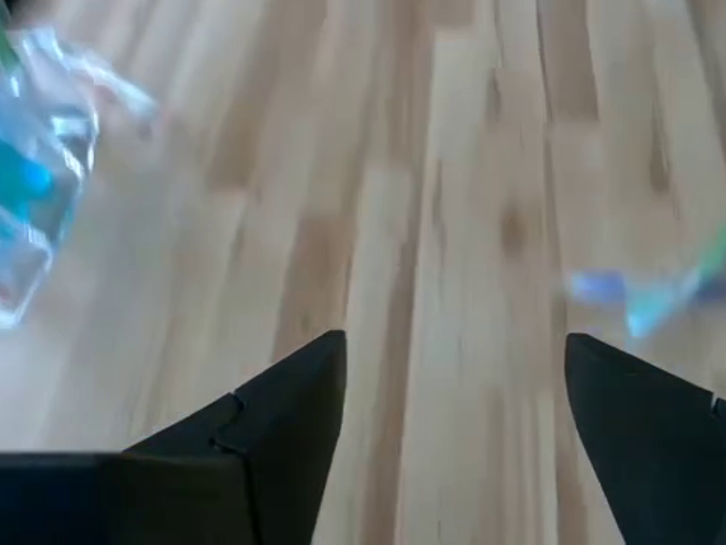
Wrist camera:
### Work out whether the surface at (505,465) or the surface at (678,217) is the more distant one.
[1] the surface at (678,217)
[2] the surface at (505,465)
1

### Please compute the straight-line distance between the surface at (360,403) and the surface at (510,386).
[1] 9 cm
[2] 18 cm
1

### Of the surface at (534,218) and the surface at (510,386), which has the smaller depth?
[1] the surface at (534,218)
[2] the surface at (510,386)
2

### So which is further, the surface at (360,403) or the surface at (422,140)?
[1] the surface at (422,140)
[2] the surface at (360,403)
1

